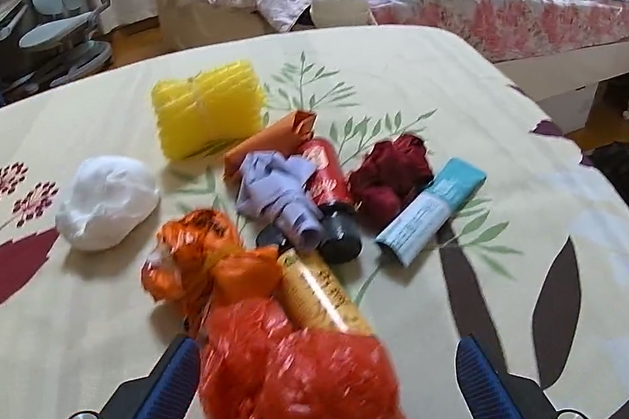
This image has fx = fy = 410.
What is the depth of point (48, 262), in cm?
18.8
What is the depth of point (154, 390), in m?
0.087
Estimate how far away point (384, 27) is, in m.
0.403
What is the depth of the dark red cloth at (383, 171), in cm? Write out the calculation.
True size: about 3.3 cm
Endpoints: (366, 154), (412, 199)
Apparent size = sqrt((412 - 366)^2 + (199 - 154)^2) = 64 px
Distance = focal length * true size / apparent size = 410 * 3.3 / 64 = 21.1 cm
